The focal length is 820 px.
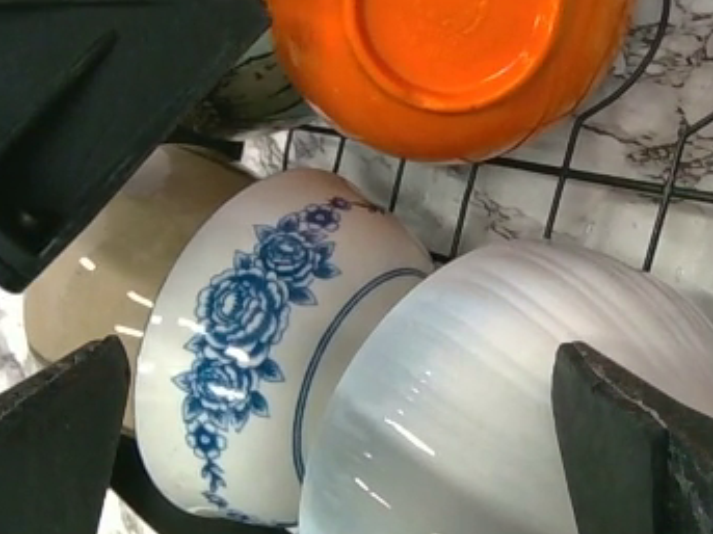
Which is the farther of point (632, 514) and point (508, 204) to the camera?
point (508, 204)

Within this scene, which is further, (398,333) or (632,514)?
(398,333)

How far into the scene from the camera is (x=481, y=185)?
306 mm

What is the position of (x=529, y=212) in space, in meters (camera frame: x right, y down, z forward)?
(0.061, -0.019, 0.290)

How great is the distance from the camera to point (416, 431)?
156mm

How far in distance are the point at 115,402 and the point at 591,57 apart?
5.98 inches

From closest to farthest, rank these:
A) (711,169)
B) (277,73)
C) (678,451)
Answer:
1. (678,451)
2. (711,169)
3. (277,73)

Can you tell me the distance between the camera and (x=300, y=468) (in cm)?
22.3

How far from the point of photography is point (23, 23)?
175 millimetres

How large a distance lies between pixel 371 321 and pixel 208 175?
0.315 feet

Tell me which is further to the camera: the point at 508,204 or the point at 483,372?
the point at 508,204

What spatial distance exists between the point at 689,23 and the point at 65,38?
18.7 cm

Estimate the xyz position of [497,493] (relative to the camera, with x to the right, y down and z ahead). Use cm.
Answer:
(2.5, 4.0, 14.4)

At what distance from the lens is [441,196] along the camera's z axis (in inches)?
12.61

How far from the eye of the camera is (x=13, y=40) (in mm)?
176

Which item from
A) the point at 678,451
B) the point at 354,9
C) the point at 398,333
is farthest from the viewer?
the point at 354,9

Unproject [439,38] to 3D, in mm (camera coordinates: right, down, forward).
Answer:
(21, -58, 206)

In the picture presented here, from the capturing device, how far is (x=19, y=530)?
10.6 centimetres

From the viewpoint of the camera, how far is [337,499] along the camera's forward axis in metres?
0.163

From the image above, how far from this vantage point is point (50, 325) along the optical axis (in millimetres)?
273

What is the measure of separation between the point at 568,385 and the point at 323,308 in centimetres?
9.6

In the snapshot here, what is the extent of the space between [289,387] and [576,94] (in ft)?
0.370

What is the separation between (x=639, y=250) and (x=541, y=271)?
0.102 m
